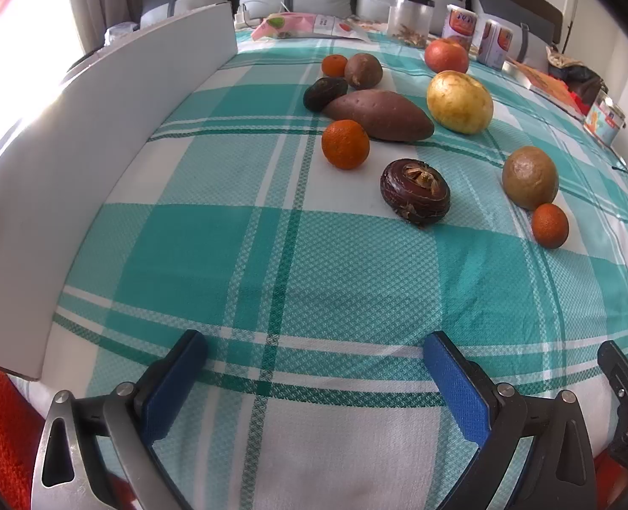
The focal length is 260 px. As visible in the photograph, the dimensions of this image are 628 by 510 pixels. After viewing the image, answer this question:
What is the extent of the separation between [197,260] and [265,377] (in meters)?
0.071

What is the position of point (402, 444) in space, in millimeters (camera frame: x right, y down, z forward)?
(38, 80, 85)

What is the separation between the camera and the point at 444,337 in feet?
0.315

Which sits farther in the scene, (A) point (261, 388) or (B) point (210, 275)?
(B) point (210, 275)

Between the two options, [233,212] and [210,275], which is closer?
[210,275]

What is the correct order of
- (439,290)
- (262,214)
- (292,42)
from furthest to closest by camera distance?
(292,42) → (262,214) → (439,290)

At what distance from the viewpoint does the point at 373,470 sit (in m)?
0.080

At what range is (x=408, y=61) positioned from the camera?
0.299 meters

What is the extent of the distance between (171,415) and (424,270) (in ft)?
0.424

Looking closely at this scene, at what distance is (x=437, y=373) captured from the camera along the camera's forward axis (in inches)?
3.59

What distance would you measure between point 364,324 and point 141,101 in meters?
0.255

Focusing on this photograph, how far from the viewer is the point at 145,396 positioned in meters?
0.059

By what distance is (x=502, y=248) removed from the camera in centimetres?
13.2

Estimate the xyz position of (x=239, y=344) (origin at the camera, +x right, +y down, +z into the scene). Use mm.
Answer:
(-33, 40, 109)

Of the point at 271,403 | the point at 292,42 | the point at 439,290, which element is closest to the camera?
the point at 271,403

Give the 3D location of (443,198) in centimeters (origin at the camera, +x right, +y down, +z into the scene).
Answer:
(7.0, -3.1, 12.8)

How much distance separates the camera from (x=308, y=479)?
79mm

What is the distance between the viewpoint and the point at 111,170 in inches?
6.29

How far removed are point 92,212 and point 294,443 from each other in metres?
0.207

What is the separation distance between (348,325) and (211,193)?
0.379ft

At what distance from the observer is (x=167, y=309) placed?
0.384 ft

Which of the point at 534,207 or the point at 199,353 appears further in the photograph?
the point at 534,207

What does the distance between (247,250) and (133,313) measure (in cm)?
7.4
